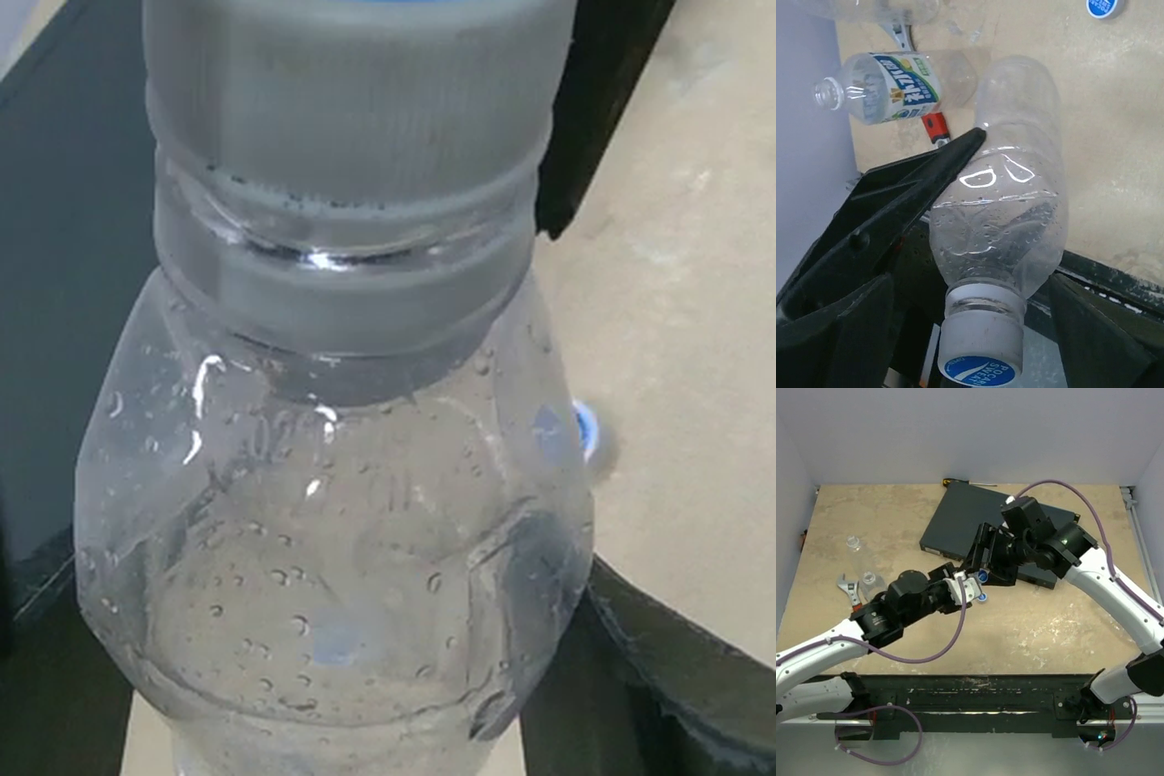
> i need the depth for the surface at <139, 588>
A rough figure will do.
96 mm
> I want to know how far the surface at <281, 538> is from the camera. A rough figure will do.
89 mm
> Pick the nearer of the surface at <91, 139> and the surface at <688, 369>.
the surface at <688, 369>
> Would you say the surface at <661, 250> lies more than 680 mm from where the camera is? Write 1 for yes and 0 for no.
0
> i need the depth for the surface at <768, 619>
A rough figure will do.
309 mm
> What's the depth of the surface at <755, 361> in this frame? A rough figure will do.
336 mm
